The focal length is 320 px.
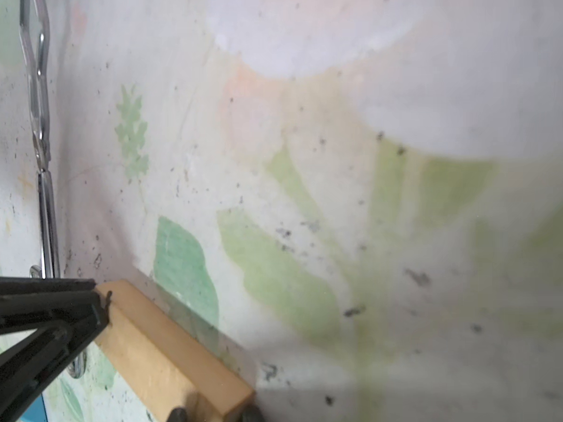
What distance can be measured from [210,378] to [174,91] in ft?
0.283

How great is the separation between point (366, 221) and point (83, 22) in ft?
0.479

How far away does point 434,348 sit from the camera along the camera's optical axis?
6.7 centimetres

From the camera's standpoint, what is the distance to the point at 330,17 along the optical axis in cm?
7.6

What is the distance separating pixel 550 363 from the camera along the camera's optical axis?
0.059 metres

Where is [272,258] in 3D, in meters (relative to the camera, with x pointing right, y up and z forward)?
(-0.003, -0.012, 0.086)

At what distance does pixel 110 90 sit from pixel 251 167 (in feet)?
0.267

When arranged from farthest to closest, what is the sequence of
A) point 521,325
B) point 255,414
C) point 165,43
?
1. point 165,43
2. point 255,414
3. point 521,325

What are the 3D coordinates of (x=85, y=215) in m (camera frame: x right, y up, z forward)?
(-0.098, -0.002, 0.143)

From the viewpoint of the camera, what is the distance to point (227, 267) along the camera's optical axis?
94mm

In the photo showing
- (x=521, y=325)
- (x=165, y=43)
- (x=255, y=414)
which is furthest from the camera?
(x=165, y=43)

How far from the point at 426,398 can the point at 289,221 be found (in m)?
0.044

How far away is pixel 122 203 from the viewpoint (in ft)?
0.408

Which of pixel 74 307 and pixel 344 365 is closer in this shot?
pixel 344 365

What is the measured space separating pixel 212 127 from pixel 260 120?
1.8 cm

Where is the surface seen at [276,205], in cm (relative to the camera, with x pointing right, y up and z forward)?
(-0.2, 0.1, 8.4)

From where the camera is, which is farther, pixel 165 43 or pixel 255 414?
pixel 165 43

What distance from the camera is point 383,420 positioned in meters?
0.071

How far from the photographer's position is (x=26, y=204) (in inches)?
7.67

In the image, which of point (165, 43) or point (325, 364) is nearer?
point (325, 364)

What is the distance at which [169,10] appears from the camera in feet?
0.339

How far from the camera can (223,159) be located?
9.3 cm

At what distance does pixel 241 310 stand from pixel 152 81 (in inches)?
3.16
